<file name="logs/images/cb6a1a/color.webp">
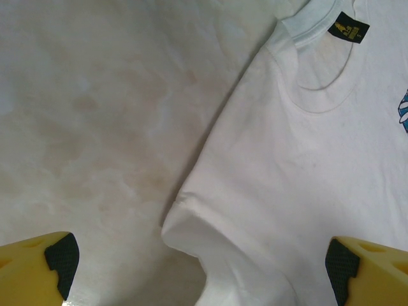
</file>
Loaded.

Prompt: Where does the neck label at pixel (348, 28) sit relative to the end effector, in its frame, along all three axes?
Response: 16.0 cm right, 7.8 cm up, 23.7 cm forward

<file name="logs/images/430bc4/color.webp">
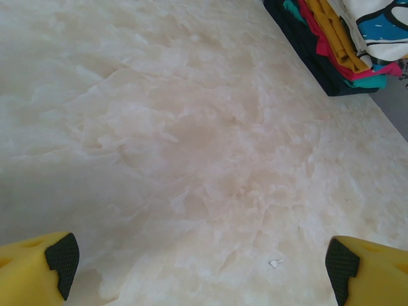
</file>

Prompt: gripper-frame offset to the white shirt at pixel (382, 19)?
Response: 25.7 cm right, 9.0 cm up, 33.5 cm forward

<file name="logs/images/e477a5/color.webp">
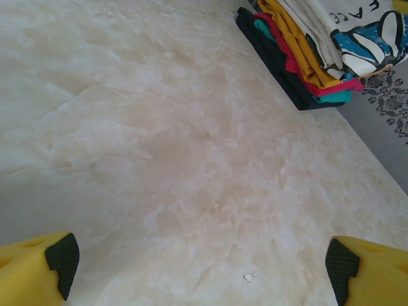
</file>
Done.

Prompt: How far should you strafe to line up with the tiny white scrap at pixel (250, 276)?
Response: 4.5 cm right

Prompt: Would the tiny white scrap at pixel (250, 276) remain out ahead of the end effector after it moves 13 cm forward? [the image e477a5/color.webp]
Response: no

